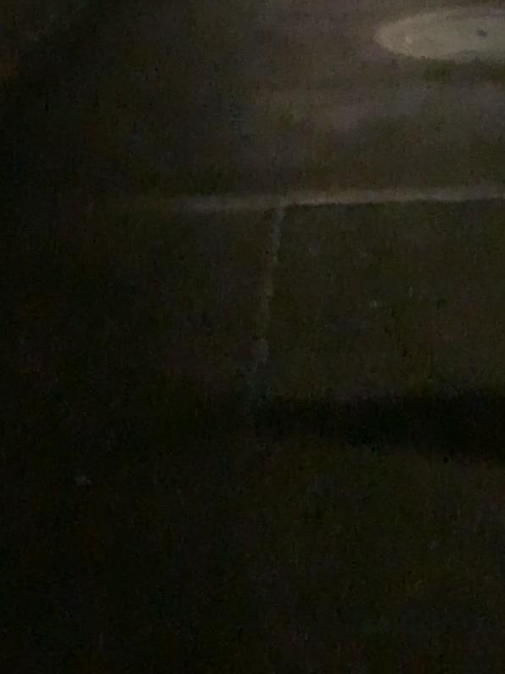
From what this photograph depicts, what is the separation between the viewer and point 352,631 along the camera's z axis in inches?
92.2

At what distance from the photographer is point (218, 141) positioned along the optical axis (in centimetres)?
478

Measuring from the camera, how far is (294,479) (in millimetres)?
2795

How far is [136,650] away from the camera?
2.34 metres

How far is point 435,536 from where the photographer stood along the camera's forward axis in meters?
2.58

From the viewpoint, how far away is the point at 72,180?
4.51 m

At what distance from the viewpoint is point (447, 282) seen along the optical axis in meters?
3.60

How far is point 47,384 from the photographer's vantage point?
3224 mm

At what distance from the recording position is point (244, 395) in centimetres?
312
